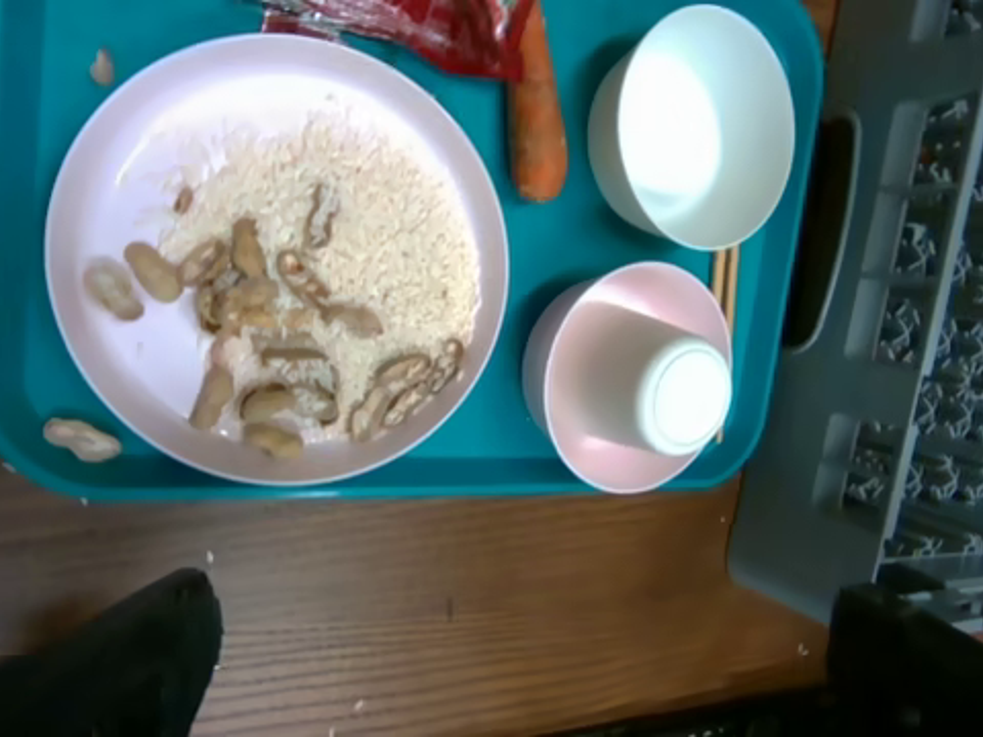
### Is the teal tray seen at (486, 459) less than 600 millimetres from where the fingers end? Return a boolean.
True

### how far the white plate seen at (244, 82) from gripper fingers
251 millimetres

